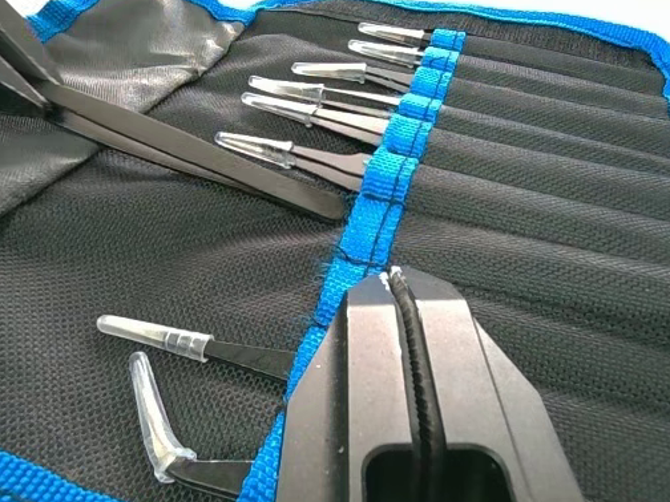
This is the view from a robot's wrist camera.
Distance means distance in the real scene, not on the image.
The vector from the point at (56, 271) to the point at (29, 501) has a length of 56 millimeters.
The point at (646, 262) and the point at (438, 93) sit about 91 millimeters from each other.
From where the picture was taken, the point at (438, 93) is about 184 millimeters away.
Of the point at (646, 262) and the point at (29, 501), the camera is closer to the point at (29, 501).
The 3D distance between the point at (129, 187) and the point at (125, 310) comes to 39 millimeters.
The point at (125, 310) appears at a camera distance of 118 millimeters.
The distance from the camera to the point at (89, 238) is 131 millimeters.
